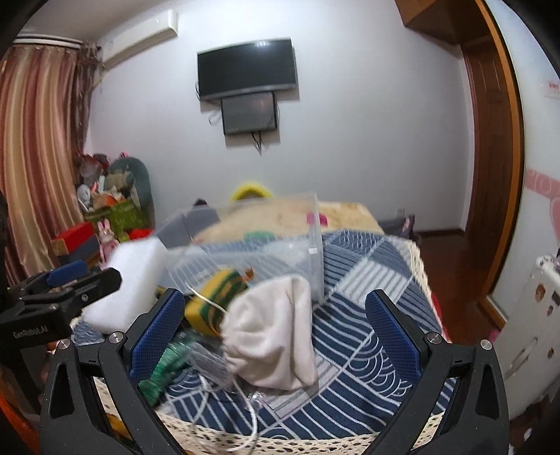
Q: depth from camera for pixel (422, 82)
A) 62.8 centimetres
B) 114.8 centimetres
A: B)
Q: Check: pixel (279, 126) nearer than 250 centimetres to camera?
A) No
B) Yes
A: B)
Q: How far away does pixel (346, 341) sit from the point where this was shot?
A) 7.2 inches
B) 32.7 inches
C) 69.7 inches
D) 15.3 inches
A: A)
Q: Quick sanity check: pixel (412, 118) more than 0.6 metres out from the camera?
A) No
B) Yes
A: B)
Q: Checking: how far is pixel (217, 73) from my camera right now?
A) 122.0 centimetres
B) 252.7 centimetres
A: A)
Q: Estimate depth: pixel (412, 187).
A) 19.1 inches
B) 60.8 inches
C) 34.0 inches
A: B)
